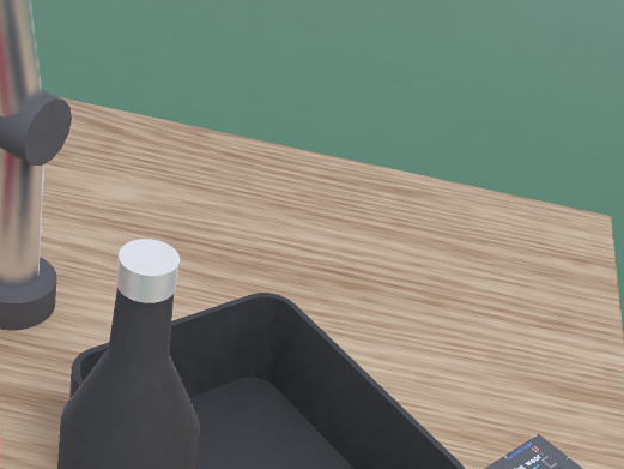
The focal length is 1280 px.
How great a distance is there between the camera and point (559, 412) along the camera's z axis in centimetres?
105.2

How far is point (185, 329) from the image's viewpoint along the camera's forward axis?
93.8 cm

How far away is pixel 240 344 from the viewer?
991mm

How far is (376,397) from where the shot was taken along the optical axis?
910 millimetres

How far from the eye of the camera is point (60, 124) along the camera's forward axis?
945 mm

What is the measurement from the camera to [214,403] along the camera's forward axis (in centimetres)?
98.8

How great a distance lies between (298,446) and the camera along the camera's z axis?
0.964 metres

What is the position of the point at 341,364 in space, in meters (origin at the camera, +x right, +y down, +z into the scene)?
(0.022, 0.095, 0.934)

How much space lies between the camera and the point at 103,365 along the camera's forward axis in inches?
26.18

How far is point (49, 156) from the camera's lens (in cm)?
95.0
